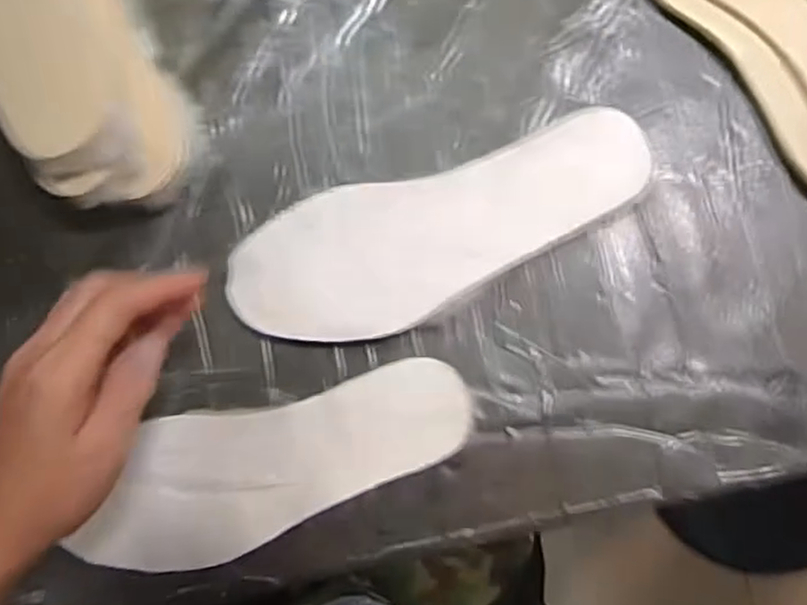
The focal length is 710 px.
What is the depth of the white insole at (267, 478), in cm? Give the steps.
Opposite edges: (62, 542), (464, 444)
Physical size ≈ 24.7 cm
Size in pixels = √((464 − 62)² + (542 − 444)²) = 414 px
Distance from the camera = focal length × physical size ÷ size in pixels = 710 × 24.7 ÷ 414 = 42.4 cm
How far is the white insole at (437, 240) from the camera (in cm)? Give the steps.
Opposite edges: (226, 302), (653, 168)
Physical size ≈ 26.5 cm
Size in pixels = √((653 − 226)² + (302 − 168)²) = 448 px
Distance from the camera = focal length × physical size ÷ size in pixels = 710 × 26.5 ÷ 448 = 42.0 cm
